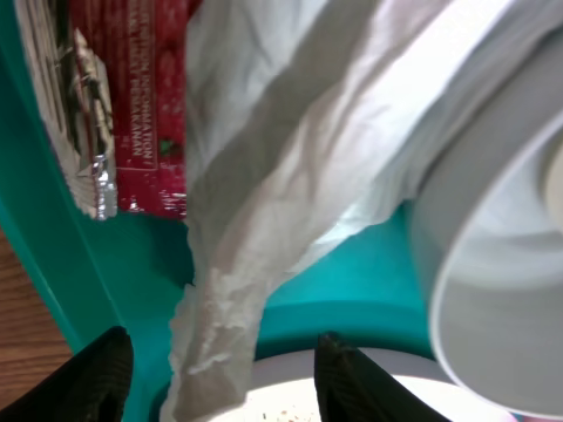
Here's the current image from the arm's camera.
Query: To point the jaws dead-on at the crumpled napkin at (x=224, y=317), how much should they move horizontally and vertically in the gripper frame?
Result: Right by 0.1cm; up by 1.2cm
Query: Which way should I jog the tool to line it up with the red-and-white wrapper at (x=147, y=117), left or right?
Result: Left
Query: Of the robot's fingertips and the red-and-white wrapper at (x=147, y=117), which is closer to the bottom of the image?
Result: The robot's fingertips
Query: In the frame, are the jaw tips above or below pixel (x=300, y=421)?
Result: Above
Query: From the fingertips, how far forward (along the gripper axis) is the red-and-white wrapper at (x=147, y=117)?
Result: 1.2cm
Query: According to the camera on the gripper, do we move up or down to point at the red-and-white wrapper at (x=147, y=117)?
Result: Up
